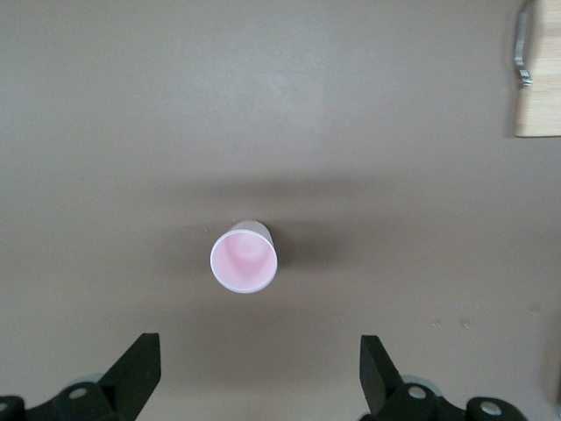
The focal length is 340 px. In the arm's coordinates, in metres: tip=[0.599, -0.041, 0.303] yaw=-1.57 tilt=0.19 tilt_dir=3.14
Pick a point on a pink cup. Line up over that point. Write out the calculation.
Pink cup: at (244, 262)
Where the gripper would land: (275, 199)
Gap right in the image ≈ -0.044 m
Gap up in the image ≈ -0.083 m
Image right, in the arm's axes = (cos(yaw), sin(yaw)) = (cos(-1.57), sin(-1.57)) = (0.001, -1.000)
Image up, in the arm's axes = (-sin(yaw), cos(yaw)) = (1.000, 0.001)
Move = gap right × image right + gap up × image up = -0.044 × (0.001, -1.000) + (-0.083) × (1.000, 0.001) = (-0.083, 0.044) m
New position = tip + move = (0.599, -0.041) + (-0.083, 0.044) = (0.516, 0.003) m
Length of the move = √((-0.083)² + 0.044²) = 0.094 m
Lined up before moving (within 0.02 m)? 0.094 ≥ 0.02, so no
